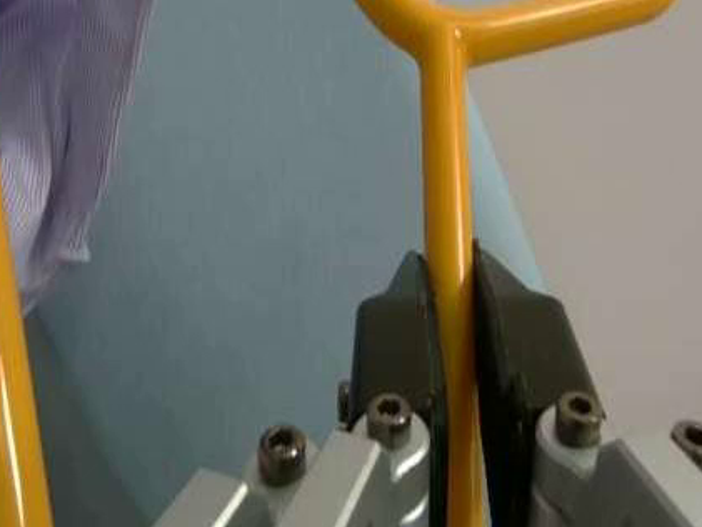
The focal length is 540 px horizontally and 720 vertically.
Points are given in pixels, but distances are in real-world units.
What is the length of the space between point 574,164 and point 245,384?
323 millimetres

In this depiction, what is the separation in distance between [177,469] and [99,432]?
0.068 m

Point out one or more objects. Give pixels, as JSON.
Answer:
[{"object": "orange hanger", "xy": [444, 142]}]

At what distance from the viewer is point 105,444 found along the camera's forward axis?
1.496 feet

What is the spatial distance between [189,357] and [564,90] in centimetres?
36.8

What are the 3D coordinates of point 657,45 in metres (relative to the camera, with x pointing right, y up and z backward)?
(0.272, 0.145, -0.462)

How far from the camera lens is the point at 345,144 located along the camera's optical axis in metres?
0.424

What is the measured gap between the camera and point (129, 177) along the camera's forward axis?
443 mm

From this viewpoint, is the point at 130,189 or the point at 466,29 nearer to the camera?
the point at 466,29

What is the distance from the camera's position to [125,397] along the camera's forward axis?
1.489 feet

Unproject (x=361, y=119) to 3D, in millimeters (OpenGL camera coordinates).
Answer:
(9, 83, -422)

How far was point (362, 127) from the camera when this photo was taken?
0.422 meters

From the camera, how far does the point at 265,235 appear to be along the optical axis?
43.5 centimetres

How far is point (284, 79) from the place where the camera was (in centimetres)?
42.7

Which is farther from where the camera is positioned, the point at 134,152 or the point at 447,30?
the point at 134,152

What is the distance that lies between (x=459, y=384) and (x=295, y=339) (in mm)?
324

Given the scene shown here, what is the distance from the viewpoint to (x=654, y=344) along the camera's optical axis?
0.482m
